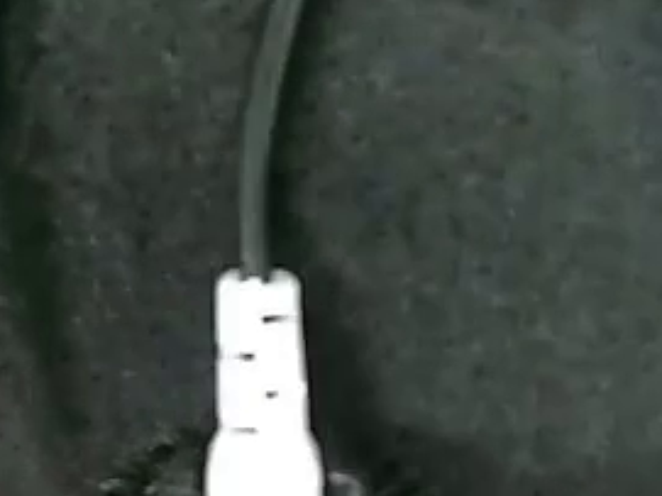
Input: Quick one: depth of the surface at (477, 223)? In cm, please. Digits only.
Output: 11.2
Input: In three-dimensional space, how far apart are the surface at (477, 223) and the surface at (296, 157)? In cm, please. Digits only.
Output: 1.9
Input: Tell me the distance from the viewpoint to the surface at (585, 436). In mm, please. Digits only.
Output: 123
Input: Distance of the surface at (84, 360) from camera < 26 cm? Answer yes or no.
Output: Yes.
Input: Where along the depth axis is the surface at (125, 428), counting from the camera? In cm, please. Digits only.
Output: 13.1
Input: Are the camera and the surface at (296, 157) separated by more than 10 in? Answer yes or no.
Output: No.
